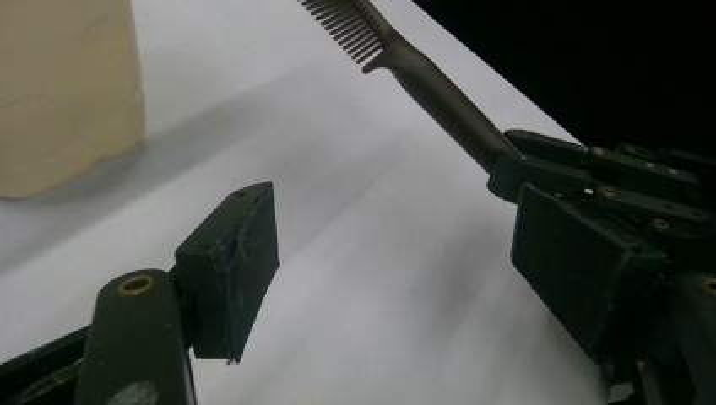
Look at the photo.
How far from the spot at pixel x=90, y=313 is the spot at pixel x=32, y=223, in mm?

About 53 millimetres

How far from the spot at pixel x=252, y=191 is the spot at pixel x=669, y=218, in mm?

About 163 millimetres

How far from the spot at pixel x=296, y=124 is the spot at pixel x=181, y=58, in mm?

About 90 millimetres

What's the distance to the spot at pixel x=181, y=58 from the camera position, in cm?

About 25.3 centimetres

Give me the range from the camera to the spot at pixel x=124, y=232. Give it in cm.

About 18.6 centimetres

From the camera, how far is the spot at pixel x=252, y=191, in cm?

About 9.3 centimetres

